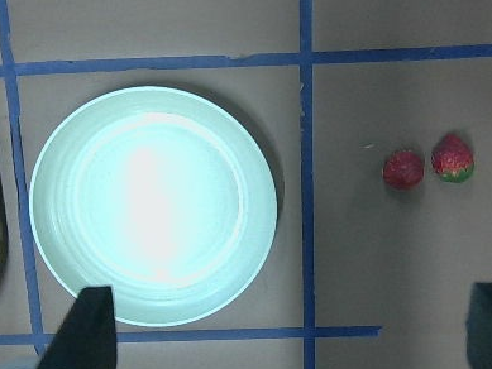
To be in line with the strawberry at 453,158, the fingertips should slide 13.9 centimetres to the right.
To be in line with the plate at 154,200, the fingertips should slide 9.5 centimetres to the left.
